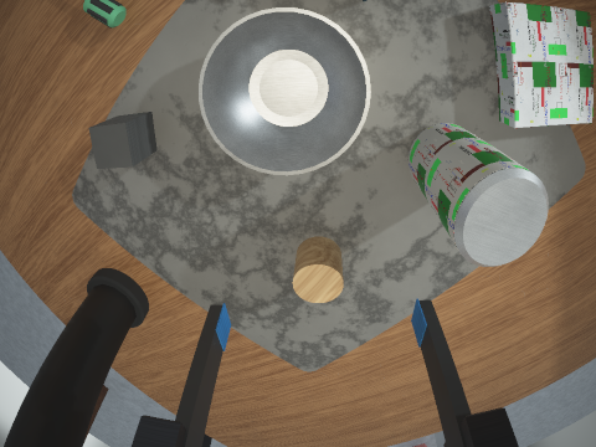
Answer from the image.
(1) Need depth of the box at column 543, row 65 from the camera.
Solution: Roughly 7.2 inches
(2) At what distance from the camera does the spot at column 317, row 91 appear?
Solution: Roughly 9.4 inches
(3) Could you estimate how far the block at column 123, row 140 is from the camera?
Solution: Roughly 8.9 inches
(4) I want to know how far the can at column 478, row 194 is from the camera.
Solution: Roughly 5.9 inches
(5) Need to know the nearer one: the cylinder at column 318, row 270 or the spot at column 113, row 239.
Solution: The cylinder at column 318, row 270
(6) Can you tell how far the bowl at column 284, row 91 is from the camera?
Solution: Roughly 9.5 inches
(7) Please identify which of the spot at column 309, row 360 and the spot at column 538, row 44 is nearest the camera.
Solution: The spot at column 538, row 44
